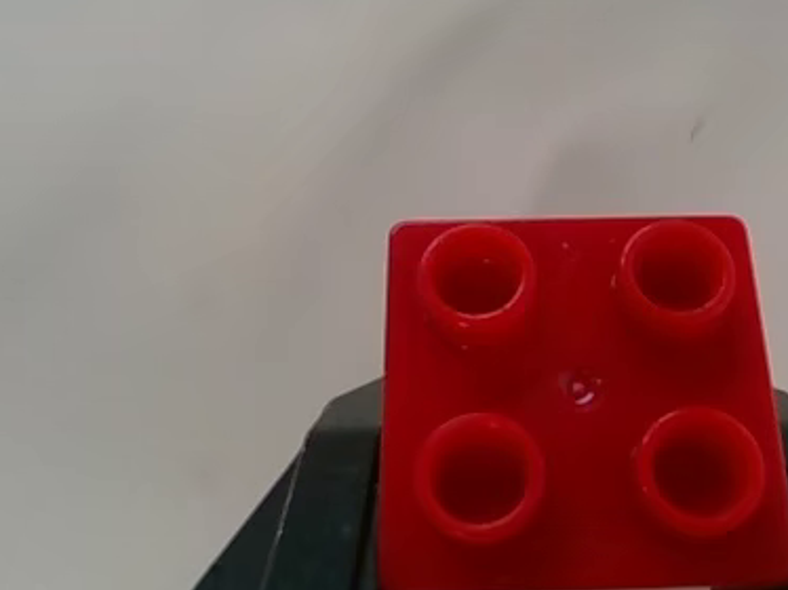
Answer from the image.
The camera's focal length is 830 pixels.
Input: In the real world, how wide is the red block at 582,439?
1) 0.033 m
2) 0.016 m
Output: 1
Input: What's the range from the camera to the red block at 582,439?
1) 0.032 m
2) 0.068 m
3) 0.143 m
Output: 2
